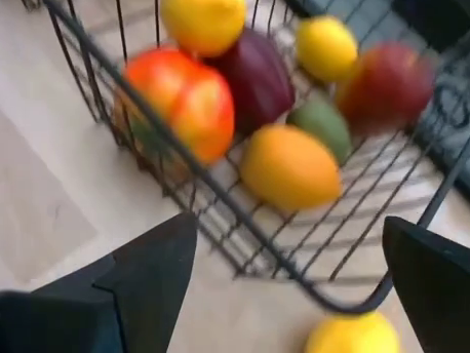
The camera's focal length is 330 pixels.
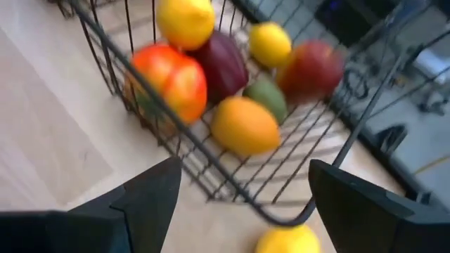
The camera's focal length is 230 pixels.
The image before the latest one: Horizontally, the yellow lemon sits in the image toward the right.
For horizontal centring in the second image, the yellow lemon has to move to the left.
